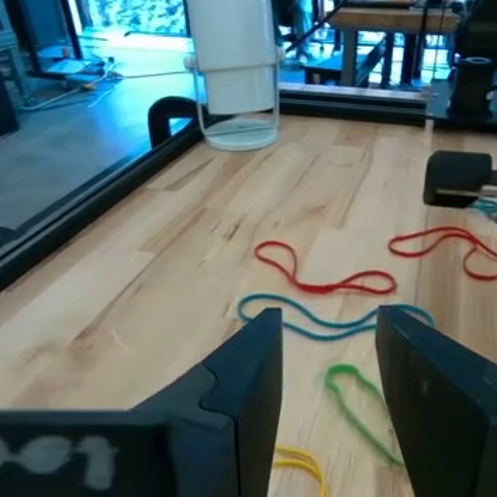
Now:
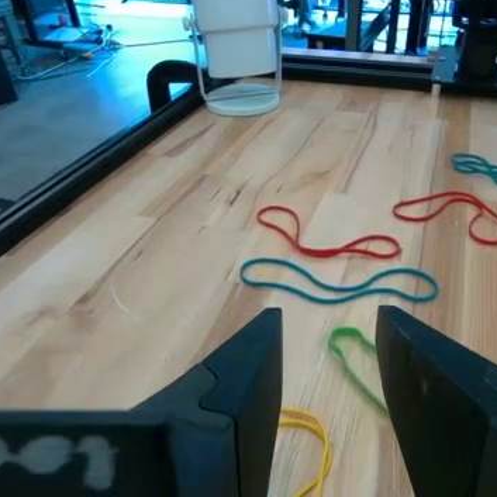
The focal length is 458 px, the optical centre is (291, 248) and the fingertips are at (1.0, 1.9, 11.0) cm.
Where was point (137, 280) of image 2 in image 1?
[136, 316]
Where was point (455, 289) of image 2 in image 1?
[450, 325]
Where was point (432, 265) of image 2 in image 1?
[428, 301]
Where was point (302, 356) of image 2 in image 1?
[299, 393]
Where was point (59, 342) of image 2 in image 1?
[58, 379]
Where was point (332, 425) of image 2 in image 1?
[329, 465]
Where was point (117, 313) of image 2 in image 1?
[116, 349]
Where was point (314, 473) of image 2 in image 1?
out of view
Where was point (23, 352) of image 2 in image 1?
[22, 389]
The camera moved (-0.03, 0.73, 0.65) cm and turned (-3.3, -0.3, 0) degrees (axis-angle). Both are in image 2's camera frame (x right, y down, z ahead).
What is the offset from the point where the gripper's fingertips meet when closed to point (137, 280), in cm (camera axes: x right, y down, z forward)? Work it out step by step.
Same point in image 1: (136, 316)
Lens distortion: small
Without the rotation = (136, 316) rotated by (3.3, 0.3, 0) degrees = (140, 289)
Disparity in y = 289 − 280 = 9 px, too small to triangulate
Depth ≈ 34.3 cm
Right of the camera = (x − centre x) × depth / focal length = (137 − 291) × 34.3 / 458 = -11.5 cm
Down from the camera = (y − centre y) × depth / focal length = (280 − 248) × 34.3 / 458 = 2.4 cm
From the fingertips = (right, down, depth) − fingertips = (-11.5, 2.4, 34.3) − (1.0, 1.9, 11.0) = (-12.5, 0.5, 23.3) cm
Would the fingertips close on that exact spot? no
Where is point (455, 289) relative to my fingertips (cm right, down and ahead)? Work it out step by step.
Same point in image 1: (450, 325)
Lens distortion: small
Without the rotation = (450, 325) rotated by (3.3, 0.3, 0) degrees = (451, 298)
Disparity in y = 298 − 289 = 9 px, too small to triangulate
Depth ≈ 33.0 cm
Right of the camera = (x − centre x) × depth / focal length = (455 − 291) × 33.0 / 458 = 11.8 cm
Down from the camera = (y − centre y) × depth / focal length = (289 − 248) × 33.0 / 458 = 3.0 cm
From the fingertips = (right, down, depth) − fingertips = (11.8, 3.0, 33.0) − (1.0, 1.9, 11.0) = (10.8, 1.1, 22.0) cm
Would the fingertips close on that exact spot? no
